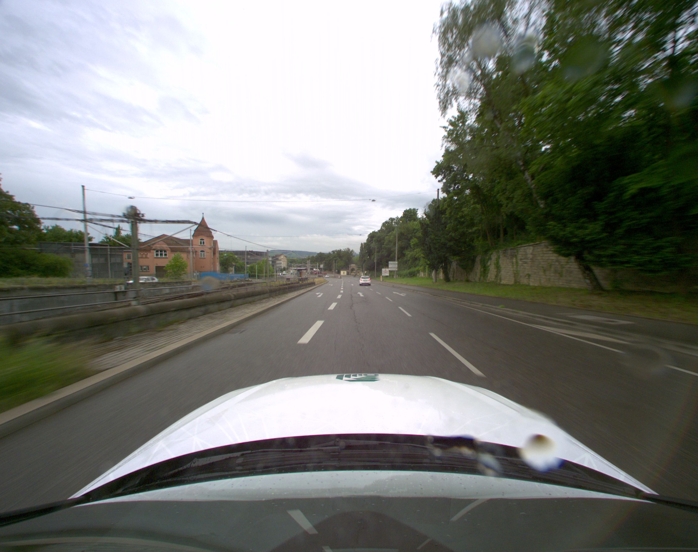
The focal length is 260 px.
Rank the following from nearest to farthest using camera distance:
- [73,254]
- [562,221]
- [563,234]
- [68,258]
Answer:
[563,234]
[562,221]
[68,258]
[73,254]

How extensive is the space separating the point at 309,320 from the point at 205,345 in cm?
350

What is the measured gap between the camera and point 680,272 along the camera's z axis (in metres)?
9.63

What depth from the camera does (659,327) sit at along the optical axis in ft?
20.8

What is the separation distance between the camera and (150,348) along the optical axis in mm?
4981

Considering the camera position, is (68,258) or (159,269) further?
(159,269)

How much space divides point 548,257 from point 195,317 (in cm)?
2065

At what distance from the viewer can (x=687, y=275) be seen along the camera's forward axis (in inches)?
417

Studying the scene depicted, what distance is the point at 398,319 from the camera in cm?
887

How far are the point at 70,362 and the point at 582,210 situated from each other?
15770mm

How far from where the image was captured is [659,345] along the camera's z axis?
533 centimetres

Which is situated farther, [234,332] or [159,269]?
[159,269]

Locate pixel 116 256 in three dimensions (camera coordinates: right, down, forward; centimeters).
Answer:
(-5170, -375, 5696)

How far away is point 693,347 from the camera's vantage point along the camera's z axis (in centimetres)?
484

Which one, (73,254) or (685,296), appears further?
(73,254)

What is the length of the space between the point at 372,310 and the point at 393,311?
0.96 metres

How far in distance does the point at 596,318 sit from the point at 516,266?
14.6m

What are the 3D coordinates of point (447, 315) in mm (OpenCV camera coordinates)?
(3454, 1485, 9587)

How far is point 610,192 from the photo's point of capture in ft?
31.4

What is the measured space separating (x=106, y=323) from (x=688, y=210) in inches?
794

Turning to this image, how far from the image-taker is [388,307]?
40.1ft

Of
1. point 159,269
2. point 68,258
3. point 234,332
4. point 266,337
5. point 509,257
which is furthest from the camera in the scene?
point 159,269

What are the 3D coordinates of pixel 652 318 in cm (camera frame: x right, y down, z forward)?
(851, 123, 745)
